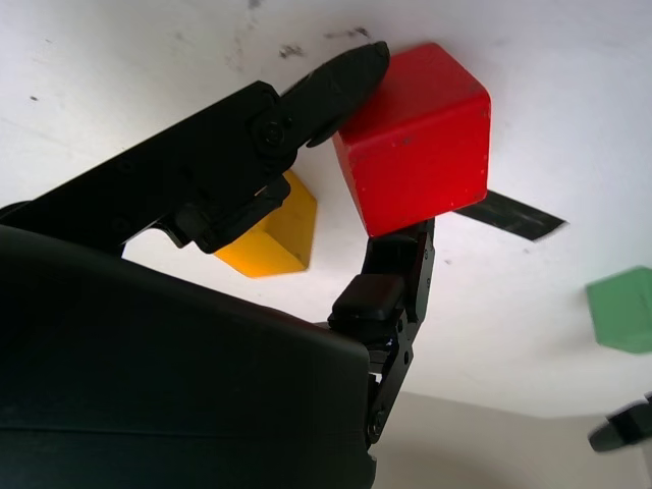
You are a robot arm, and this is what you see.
I want the depth gap: how far behind pixel (58, 76) is pixel (574, 231)? Use cm. Round it. Answer in JSON.
Answer: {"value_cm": 7}
How far back from the lens is pixel (448, 82)? Use cm. Round it. Answer in JSON.
Answer: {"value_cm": 12}
What's the depth to pixel (230, 60)? Use cm. Round it. Answer in JSON.
Answer: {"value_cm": 17}
Estimate depth: pixel (344, 37). Use cm. Round it. Answer in JSON.
Answer: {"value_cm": 16}
Depth order question: does pixel (529, 441) come after pixel (400, 71) going away from the camera? Answer in JSON.
Answer: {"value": true}
How far apart are pixel (574, 231) and pixel (400, 71) in real space, point to point? Use cm. Round it. Answer in JSON.
Answer: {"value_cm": 19}
